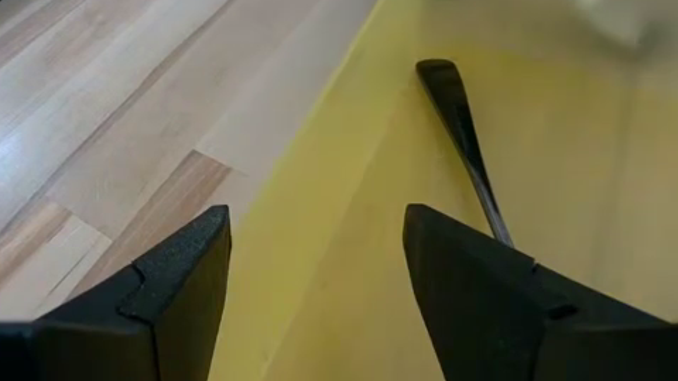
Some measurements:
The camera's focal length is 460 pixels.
Q: What translation, sideways and vertical only, points the jaws at the black spoon at x=437, y=71?
A: right: 3 inches, up: 0 inches
Q: How far is it, along the gripper's heading, from the fingertips to the black spoon at x=437, y=71?
A: about 5 inches
